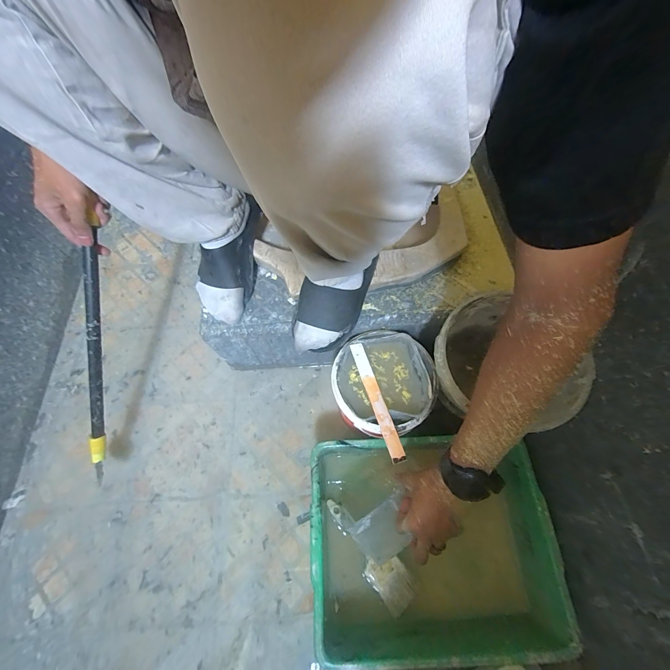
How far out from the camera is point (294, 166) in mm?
118

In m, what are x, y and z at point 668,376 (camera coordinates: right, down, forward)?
(0.387, 0.048, 0.351)

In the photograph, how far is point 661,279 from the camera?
34.7 cm

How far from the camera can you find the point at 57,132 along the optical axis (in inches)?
11.79

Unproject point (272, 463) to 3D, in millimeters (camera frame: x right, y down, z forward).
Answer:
(-137, 281, 660)

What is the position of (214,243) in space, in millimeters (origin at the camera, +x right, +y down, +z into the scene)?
(-209, -159, 527)

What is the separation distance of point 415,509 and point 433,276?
41.1 centimetres

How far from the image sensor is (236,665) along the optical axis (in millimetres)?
522

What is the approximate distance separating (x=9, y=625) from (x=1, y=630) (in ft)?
0.046

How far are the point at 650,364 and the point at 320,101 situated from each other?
48.7 centimetres

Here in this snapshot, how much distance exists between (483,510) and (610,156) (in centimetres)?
65.1

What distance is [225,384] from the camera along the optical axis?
2.408 ft

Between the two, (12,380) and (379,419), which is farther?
(12,380)

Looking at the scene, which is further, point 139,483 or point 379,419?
point 139,483

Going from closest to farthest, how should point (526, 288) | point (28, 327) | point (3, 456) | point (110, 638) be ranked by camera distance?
point (526, 288), point (110, 638), point (3, 456), point (28, 327)

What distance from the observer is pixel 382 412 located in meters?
0.498

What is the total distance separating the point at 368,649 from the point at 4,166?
117.6cm

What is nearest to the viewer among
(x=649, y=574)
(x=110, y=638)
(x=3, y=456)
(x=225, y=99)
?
(x=225, y=99)

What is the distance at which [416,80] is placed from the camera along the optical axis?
0.099 meters

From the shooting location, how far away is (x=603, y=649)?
1.550ft

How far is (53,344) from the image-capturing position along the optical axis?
2.474ft

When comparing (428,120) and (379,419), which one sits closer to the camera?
(428,120)

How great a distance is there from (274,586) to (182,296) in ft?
2.346
